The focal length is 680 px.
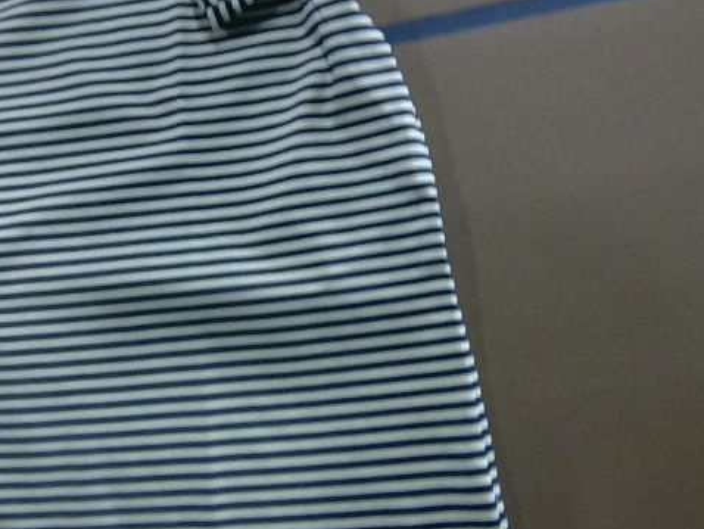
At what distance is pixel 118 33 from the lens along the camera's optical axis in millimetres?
306

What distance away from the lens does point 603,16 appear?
0.271 m

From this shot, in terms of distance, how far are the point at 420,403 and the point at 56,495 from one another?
154 mm

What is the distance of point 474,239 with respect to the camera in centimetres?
27.3

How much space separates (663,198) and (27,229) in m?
0.266

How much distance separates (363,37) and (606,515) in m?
0.208

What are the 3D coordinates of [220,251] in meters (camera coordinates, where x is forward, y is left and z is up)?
(0.285, 0.054, 0.006)

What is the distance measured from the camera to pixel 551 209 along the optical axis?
0.269 meters

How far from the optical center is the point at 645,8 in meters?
0.268

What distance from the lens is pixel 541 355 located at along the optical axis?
0.265 metres

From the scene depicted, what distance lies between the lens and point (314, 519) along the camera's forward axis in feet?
0.879

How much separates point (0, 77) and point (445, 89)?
20.2 cm

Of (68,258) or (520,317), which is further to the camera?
(68,258)

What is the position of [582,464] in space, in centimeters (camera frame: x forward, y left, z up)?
(25.8, -8.8, -7.6)

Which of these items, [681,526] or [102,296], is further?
[102,296]

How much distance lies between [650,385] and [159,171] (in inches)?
8.51

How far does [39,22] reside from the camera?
1.025 feet

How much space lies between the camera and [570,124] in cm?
27.0

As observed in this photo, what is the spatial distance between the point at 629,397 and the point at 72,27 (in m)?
0.286

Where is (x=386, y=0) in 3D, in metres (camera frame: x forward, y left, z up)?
(0.290, -0.015, 0.114)
